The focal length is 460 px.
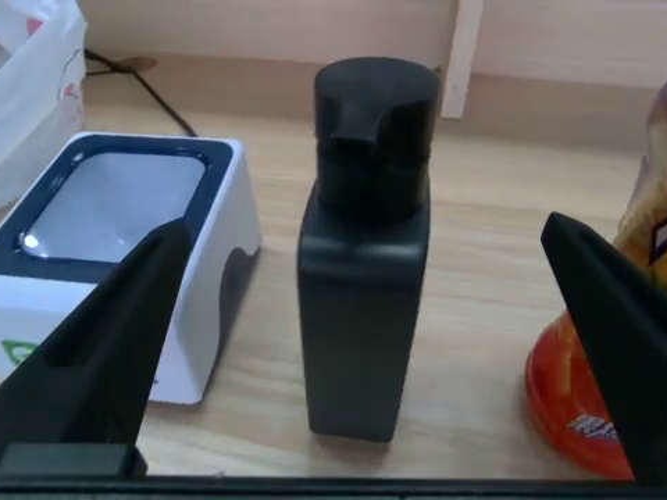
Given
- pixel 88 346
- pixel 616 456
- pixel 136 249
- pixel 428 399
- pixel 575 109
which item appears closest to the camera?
pixel 88 346

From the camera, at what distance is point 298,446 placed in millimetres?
197

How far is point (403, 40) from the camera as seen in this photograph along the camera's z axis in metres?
0.47

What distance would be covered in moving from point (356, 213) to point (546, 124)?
33.3cm

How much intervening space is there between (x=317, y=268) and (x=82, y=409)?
64 millimetres

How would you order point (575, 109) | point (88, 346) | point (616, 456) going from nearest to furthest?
1. point (88, 346)
2. point (616, 456)
3. point (575, 109)

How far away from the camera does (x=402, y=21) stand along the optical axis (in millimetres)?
456

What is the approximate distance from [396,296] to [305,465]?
0.11 metres

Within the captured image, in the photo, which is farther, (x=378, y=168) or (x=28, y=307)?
(x=28, y=307)

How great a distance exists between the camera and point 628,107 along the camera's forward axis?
0.40m

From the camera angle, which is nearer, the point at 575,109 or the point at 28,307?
the point at 28,307

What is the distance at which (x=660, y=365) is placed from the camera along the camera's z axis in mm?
79

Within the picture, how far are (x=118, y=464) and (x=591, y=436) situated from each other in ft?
0.56

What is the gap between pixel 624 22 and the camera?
0.40m

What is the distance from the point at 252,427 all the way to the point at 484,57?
0.41 meters

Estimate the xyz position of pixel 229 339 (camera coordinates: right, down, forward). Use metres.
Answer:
(-0.053, 0.046, 0.234)

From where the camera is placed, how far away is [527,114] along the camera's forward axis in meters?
0.40

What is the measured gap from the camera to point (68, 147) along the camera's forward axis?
234 mm

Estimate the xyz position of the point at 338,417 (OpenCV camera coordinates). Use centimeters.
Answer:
(0.2, 6.6, 18.0)

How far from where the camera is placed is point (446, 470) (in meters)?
0.19

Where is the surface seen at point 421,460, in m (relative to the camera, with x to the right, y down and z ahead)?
(0.037, 0.089, 0.192)

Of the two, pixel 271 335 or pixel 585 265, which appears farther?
pixel 271 335

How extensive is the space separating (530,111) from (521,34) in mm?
83
